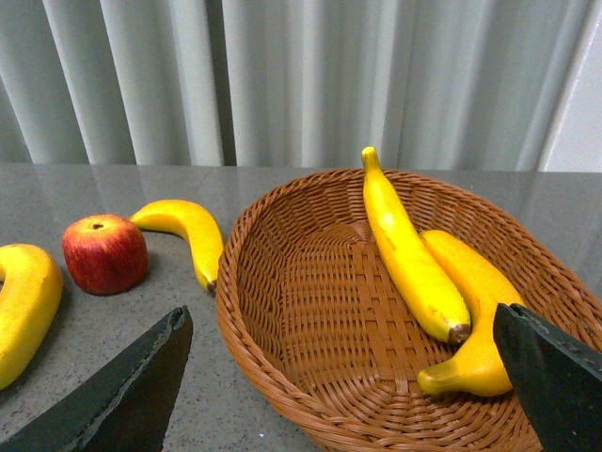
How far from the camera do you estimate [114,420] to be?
0.064m

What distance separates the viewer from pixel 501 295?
277 millimetres

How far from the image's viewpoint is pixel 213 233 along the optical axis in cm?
37.8

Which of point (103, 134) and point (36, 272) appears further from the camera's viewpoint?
point (103, 134)

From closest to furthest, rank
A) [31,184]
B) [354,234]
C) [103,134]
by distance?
[354,234]
[31,184]
[103,134]

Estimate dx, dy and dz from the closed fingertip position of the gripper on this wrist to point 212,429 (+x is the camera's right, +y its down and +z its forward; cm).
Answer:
(-6.5, 10.5, 13.7)

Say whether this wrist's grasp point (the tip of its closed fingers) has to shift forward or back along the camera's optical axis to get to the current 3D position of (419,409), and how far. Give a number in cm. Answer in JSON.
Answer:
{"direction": "forward", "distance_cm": 13.9}

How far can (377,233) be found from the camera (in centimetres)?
35.4

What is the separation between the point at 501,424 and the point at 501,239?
170mm

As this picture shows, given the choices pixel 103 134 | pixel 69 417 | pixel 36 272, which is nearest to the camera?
pixel 69 417

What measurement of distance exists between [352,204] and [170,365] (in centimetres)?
36.9

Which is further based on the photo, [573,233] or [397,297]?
[573,233]

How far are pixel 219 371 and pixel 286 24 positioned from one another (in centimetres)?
50.8

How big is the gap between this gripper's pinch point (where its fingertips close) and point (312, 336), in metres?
0.200

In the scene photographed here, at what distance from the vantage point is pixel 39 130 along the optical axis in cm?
63.4

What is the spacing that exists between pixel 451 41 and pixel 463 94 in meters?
0.082

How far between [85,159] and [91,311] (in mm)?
457

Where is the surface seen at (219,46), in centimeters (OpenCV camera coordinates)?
(-12.6, -28.2, 57.2)

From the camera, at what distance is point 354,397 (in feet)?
0.805

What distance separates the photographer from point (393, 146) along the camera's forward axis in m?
0.650

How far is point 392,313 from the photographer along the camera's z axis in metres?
0.315

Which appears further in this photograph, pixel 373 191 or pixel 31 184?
pixel 31 184

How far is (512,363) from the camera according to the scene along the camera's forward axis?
8.8cm

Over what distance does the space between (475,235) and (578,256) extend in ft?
0.494

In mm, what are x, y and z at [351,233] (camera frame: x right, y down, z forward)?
(56, 3, 424)

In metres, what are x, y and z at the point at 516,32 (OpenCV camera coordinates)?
(0.326, -0.300, 0.562)

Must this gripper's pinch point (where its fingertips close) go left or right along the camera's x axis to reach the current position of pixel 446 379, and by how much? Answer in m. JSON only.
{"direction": "right", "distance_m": 0.081}
